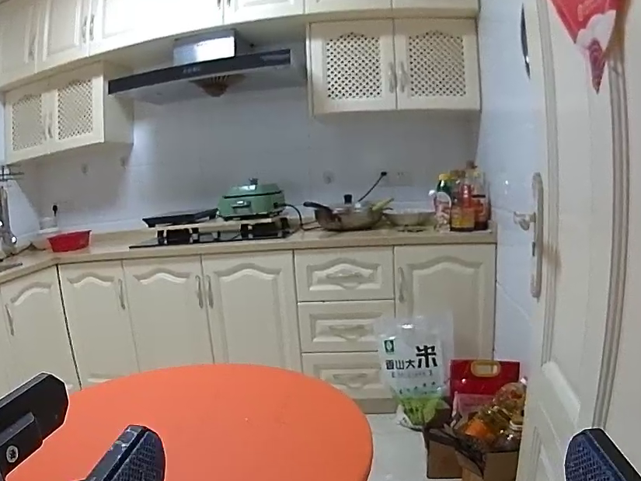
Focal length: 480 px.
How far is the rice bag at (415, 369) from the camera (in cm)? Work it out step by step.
Real size ≈ 46.4 cm
Edges: (412, 317), (419, 427)
Size in the image = sqrt((419 - 412)^2 + (427 - 317)^2) = 110 px
Depth = focal length * real size / size in the image = 480 * 46.4 / 110 = 202.5 cm
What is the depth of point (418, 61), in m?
1.947
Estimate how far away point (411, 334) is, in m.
1.913
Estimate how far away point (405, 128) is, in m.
2.315
